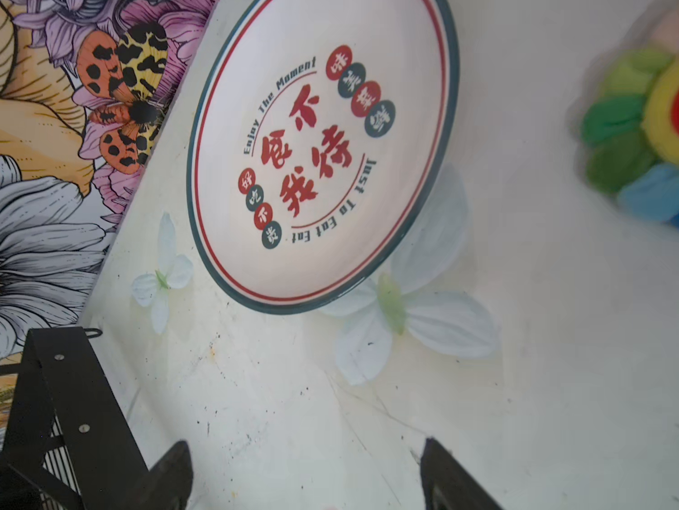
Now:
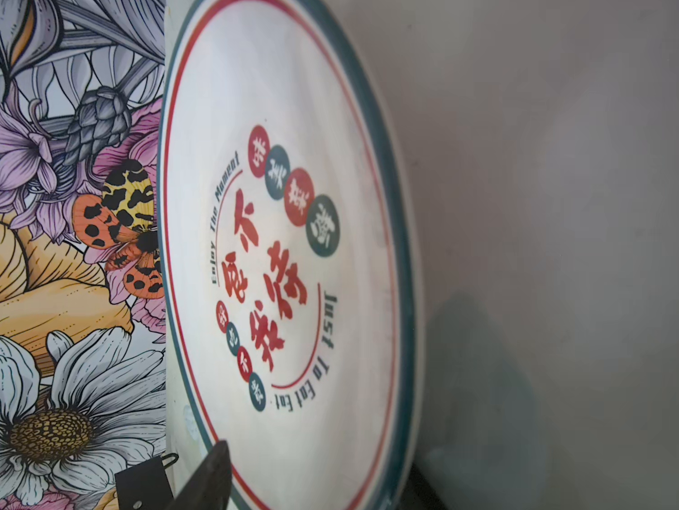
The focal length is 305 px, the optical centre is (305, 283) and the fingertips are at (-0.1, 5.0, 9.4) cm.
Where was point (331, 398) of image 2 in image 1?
[351, 225]
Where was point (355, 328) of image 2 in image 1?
[386, 180]
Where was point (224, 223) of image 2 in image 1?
[279, 107]
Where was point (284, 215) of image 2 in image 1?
[348, 109]
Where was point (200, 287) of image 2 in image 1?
[227, 156]
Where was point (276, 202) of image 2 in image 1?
[343, 99]
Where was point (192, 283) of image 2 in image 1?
[218, 151]
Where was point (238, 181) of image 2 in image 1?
[308, 78]
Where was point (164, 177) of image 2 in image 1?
[226, 57]
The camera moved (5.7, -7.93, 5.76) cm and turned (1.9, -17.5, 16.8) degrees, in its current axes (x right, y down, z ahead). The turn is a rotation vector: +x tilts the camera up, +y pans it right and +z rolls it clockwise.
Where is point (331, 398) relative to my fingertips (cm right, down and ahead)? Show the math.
Match in image 1: (351, 225)
Lens distortion: small
Corrected for the turn = (351, 225) rotated by (-1.9, 17.5, -16.8) degrees = (432, 205)
Shift in y = 205 − 398 = -193 px
Pixels from centre = 205 − 283 = -78 px
Depth = (focal length × move down − pixels from centre × move ahead) / shift = (305 × (-7.93) − (-78) × 5.76) / (-193) = (-2418.65 − (-449.28)) / (-193) = -1969.37 / (-193) = 10.2 cm
Right of the camera ≈ 0.9 cm
Down from the camera ≈ 3.6 cm
Offset = (right, down, depth) − fingertips = (0.9, 3.6, 10.2) − (-0.1, 5.0, 9.4) = (1.0, -1.4, 0.8) cm
Between the fingers? maybe
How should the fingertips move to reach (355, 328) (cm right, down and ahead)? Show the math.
Match in image 1: (386, 180)
Lens distortion: small
Corrected for the turn = (386, 180) rotated by (-1.9, 17.5, -16.8) degrees = (457, 144)
Shift in y = 144 − 328 = -184 px
Pixels from centre = 144 − 283 = -139 px
Depth = (focal length × move down − pixels from centre × move ahead) / shift = (305 × (-7.93) − (-139) × 5.76) / (-184) = (-2418.65 − (-800.64)) / (-184) = -1618.01 / (-184) = 8.8 cm
Right of the camera = (x − centre x) × depth / focal length = (355 − 305) × 8.8 / 305 = 1.4 cm
Down from the camera = (y − centre y) × depth / focal length = (328 − 283) × 8.8 / 305 = 1.3 cm
Offset = (right, down, depth) − fingertips = (1.4, 1.3, 8.8) − (-0.1, 5.0, 9.4) = (1.5, -3.7, -0.6) cm
Between the fingers? no
